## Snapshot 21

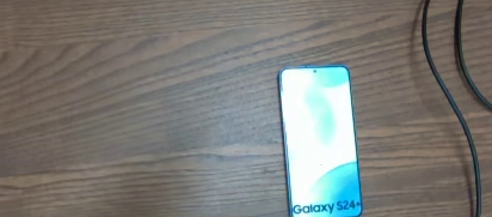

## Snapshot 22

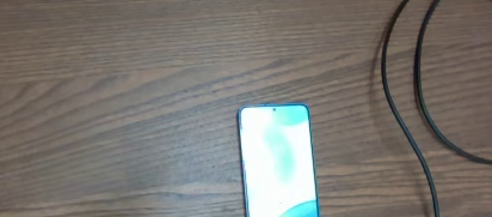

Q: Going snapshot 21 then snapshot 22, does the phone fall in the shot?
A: yes
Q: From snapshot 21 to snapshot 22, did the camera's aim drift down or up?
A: up
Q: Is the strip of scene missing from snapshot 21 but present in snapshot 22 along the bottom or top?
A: top
